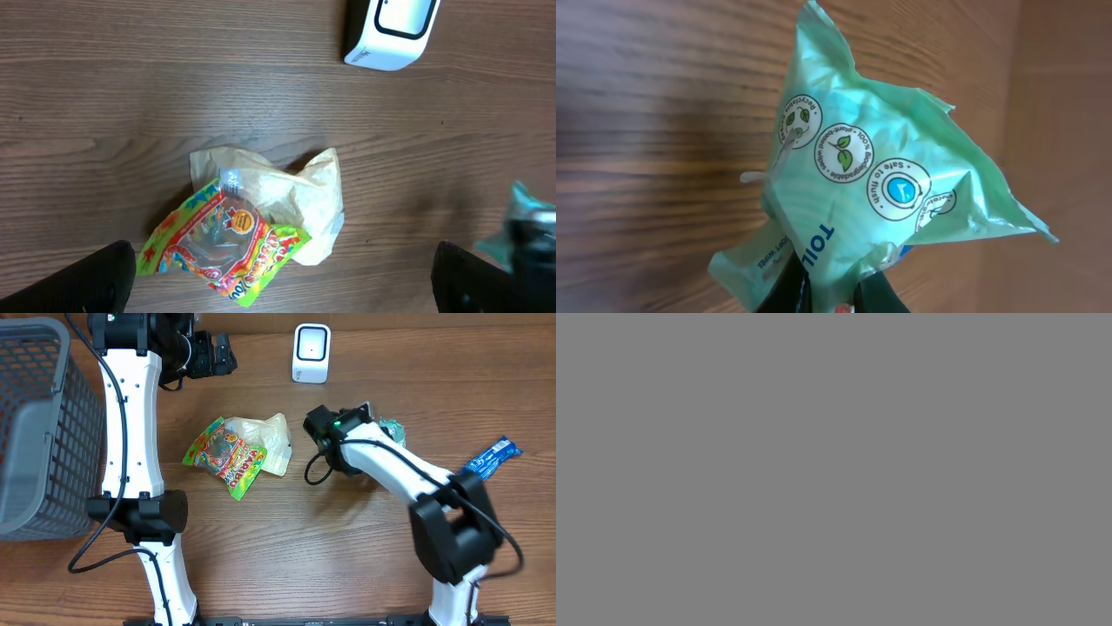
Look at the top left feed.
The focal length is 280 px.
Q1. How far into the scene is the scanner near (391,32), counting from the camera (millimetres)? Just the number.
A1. 331

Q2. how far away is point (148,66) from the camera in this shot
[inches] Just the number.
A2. 13

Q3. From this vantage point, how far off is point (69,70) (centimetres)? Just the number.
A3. 31

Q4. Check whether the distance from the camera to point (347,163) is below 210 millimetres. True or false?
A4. false

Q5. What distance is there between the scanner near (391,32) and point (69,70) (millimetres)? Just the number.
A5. 371

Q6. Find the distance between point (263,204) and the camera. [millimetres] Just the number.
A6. 333

